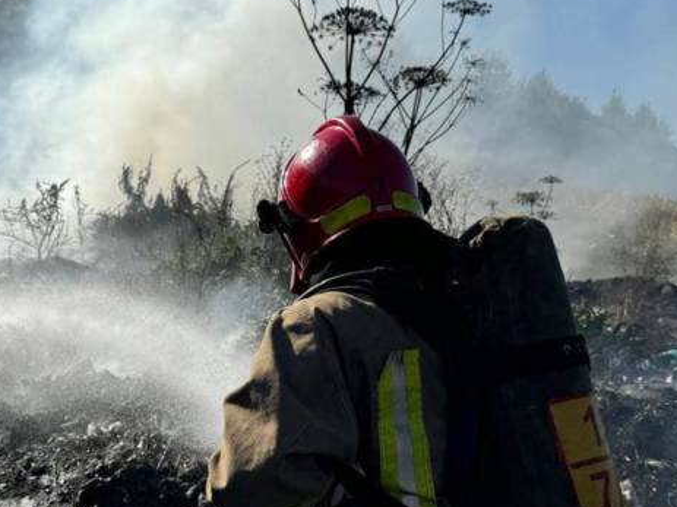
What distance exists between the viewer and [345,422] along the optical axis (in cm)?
203

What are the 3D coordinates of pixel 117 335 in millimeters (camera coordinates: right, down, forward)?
(-1788, 660, 7827)

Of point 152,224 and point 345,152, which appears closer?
point 345,152

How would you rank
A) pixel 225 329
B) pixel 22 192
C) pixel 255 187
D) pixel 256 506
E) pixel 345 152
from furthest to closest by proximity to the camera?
pixel 22 192 > pixel 255 187 > pixel 225 329 > pixel 345 152 > pixel 256 506

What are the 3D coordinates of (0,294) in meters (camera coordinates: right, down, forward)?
(-3.13, 0.37, 8.92)

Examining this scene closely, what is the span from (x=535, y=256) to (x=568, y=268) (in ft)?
61.9

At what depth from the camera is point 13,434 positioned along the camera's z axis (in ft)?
19.0

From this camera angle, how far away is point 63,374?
6.50 metres

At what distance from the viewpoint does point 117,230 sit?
1230 cm

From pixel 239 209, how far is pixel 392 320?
473 inches

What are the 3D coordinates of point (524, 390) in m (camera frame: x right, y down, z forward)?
(0.41, 0.31, 2.20)

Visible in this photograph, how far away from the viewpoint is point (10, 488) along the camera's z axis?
5.23m

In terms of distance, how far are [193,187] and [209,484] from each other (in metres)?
18.5

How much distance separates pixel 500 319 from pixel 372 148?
0.57m

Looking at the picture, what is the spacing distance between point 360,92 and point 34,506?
604cm

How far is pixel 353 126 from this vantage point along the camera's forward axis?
2570mm

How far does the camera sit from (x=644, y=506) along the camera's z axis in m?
6.25

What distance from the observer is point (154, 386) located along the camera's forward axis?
20.6ft

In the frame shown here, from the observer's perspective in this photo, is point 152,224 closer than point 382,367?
No

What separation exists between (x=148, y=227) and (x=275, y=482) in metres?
10.5

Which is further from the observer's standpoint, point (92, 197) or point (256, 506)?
point (92, 197)

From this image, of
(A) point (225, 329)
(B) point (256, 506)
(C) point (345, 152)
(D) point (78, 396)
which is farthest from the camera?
(A) point (225, 329)

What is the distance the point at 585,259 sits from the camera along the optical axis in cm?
2100
